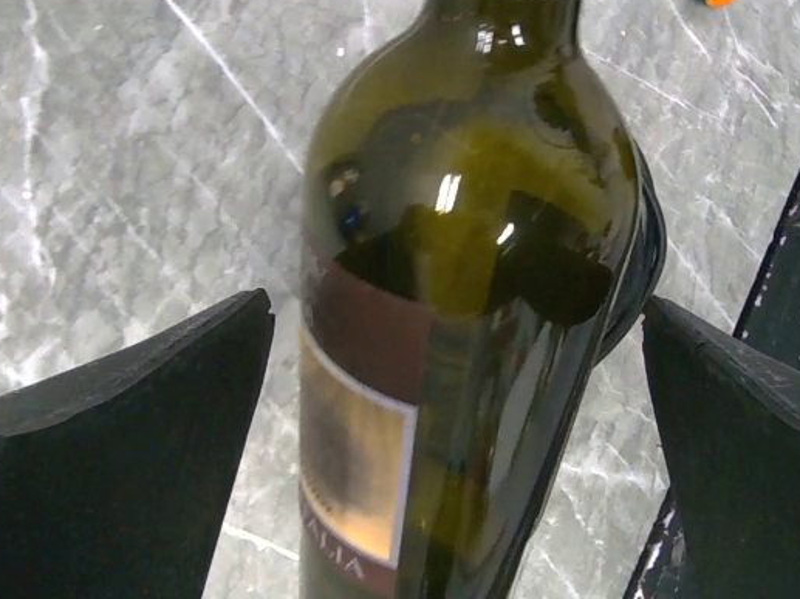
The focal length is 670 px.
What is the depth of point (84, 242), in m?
0.28
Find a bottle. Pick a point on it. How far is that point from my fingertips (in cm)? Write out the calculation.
Where the fingertips would meet: pixel (455, 310), depth ≈ 14.9 cm
Bottle: pixel (472, 169), depth ≈ 11.2 cm
Forward = object depth - fingertip depth = 11.2 - 14.9 = -3.7 cm
Right of the fingertips ≈ 0.4 cm
Down from the fingertips ≈ -2.8 cm
Distance = √(forward² + right² + down²) = √((-3.7)² + 0.4² + (-2.8)²) = 4.7 cm
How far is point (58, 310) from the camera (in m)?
0.28
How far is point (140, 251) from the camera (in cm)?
28.7
